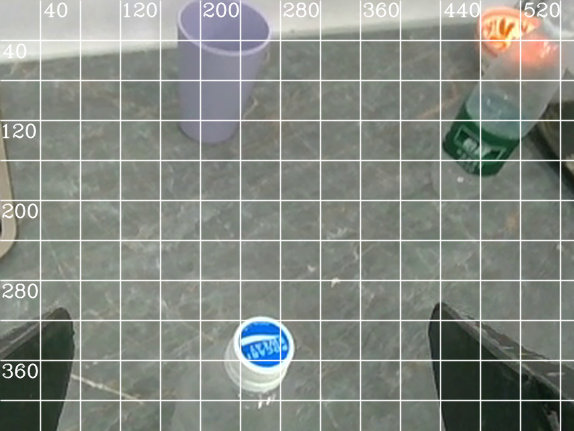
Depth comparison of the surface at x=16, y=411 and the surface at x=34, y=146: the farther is the surface at x=34, y=146.
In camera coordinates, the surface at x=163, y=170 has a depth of 62.0 cm.
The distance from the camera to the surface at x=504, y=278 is 63.4 cm.
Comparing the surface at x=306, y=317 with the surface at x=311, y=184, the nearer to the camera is the surface at x=306, y=317.
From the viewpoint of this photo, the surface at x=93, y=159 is 60.8 cm away.
